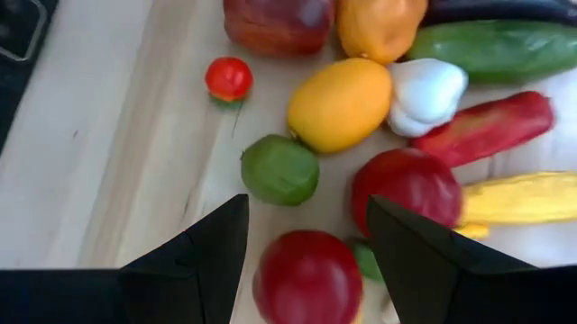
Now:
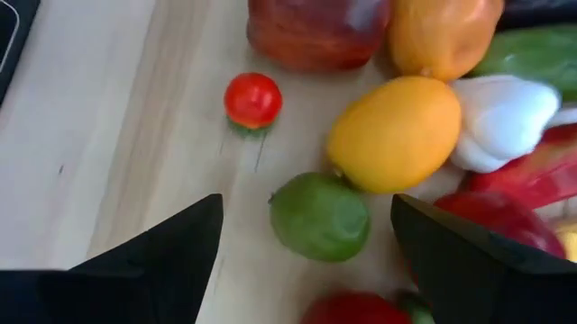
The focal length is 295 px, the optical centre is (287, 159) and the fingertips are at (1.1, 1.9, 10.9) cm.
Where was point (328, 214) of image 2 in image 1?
[283, 165]
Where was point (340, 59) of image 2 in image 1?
[295, 46]
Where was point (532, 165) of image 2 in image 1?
[453, 131]
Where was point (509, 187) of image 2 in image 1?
[435, 150]
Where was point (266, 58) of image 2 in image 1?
[239, 46]
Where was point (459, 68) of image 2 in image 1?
[391, 53]
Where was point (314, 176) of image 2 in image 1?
[274, 136]
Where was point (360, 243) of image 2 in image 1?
[310, 187]
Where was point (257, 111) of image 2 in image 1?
[231, 86]
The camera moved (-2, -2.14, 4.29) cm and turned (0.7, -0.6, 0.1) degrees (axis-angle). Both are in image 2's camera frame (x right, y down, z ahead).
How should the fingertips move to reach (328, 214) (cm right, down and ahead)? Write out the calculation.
In image 1: (283, 165)
Lens distortion: small
Without the rotation = (283, 165) rotated by (-0.7, 0.6, -0.1) degrees = (286, 169)
Disparity in y = 169 - 214 = -45 px
Pixels from centre = 169 - 159 = 10 px
Depth = (focal length × move down - pixels from centre × move ahead) / disparity = (295 × (-2.14) - 10 × 4.29) / (-45) = (-631.3 - 42.9) / (-45) = -674.2 / (-45) = 15.0 cm
Right of the camera = (x - centre x) × depth / focal length = (328 - 287) × 15.0 / 295 = 2.1 cm
Down from the camera = (y - centre y) × depth / focal length = (214 - 159) × 15.0 / 295 = 2.8 cm
From the fingertips = (right, down, depth) - fingertips = (2.1, 2.8, 15.0) - (1.1, 1.9, 10.9) = (1.0, 0.9, 4.1) cm
If I closed now, would that point be between the fingertips? no
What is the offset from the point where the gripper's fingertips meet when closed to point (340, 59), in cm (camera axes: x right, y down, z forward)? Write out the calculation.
In image 1: (295, 46)
Lens distortion: small
Without the rotation = (295, 46) rotated by (-0.7, 0.6, -0.1) degrees = (298, 50)
Disparity in x = 298 - 340 = -42 px
Pixels from centre = 298 - 287 = 11 px
Depth = (focal length × move right - pixels from centre × move ahead) / disparity = (295 × (-2) - 11 × 4.29) / (-42) = (-590 - 47.19) / (-42) = -637.19 / (-42) = 15.2 cm
Right of the camera = (x - centre x) × depth / focal length = (340 - 287) × 15.2 / 295 = 2.7 cm
Down from the camera = (y - centre y) × depth / focal length = (59 - 159) × 15.2 / 295 = -5.2 cm
From the fingertips = (right, down, depth) - fingertips = (2.7, -5.2, 15.2) - (1.1, 1.9, 10.9) = (1.6, -7.1, 4.3) cm
If I closed now, would that point be between the fingertips? no
